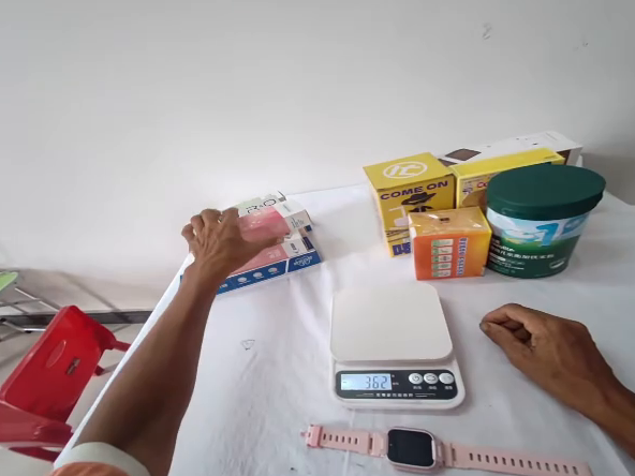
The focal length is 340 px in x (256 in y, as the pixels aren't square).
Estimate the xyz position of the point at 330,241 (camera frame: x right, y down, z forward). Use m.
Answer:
(0.021, 0.010, 0.606)

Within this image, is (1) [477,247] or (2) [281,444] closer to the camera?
(2) [281,444]

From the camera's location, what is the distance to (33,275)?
128.0 cm

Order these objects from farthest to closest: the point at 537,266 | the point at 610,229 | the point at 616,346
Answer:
the point at 610,229 > the point at 537,266 > the point at 616,346

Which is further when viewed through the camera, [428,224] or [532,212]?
[428,224]

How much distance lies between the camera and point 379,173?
1.569ft

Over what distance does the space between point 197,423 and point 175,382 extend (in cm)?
12.8

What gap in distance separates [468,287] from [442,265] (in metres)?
0.051

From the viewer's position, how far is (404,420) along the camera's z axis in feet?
1.074

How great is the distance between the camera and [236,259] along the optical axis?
41.7 centimetres

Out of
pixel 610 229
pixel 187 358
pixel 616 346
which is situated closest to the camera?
pixel 187 358

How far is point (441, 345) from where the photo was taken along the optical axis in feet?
1.186

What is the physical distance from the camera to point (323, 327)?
44.8 centimetres

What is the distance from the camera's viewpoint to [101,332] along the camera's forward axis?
101.9 cm

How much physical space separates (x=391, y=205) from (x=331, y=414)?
33.4 cm

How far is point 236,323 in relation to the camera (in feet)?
1.593

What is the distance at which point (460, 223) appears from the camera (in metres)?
0.426

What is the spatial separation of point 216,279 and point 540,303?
0.386 metres

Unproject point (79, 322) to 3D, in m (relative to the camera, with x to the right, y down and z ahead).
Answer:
(-0.668, 0.315, 0.909)

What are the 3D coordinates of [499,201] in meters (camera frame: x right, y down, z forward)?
(0.195, -0.051, 0.387)

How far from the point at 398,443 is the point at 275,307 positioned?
26.9cm

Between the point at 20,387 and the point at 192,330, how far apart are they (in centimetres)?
70.9

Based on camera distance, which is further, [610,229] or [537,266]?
[610,229]
